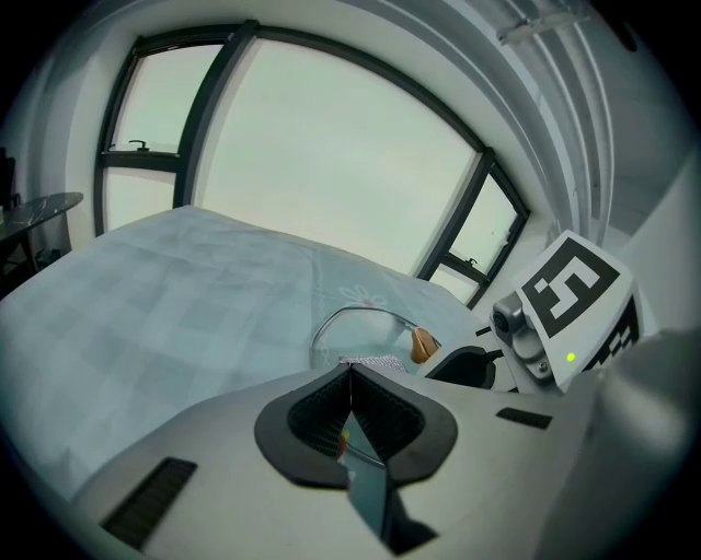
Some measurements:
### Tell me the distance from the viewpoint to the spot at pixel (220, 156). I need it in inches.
Approx. 25.3 inches.

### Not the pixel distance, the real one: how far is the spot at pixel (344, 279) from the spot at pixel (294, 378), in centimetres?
Approx. 39.4 centimetres.

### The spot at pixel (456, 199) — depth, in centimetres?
Approx. 102.9 centimetres.

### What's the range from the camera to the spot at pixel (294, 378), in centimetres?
Approx. 7.9 centimetres.

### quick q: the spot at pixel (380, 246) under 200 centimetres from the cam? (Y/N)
Y.

